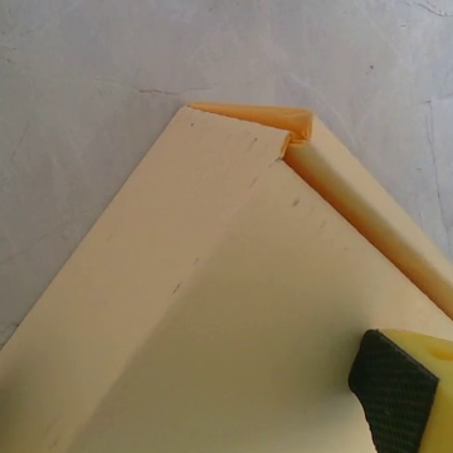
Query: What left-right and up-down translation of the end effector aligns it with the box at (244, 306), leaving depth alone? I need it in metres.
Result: In its own frame, the gripper should go toward the box at (244, 306) by 0.012 metres right and 0.019 metres up.
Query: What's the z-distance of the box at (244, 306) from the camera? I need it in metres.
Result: The photo places the box at (244, 306) at a depth of 0.077 metres.
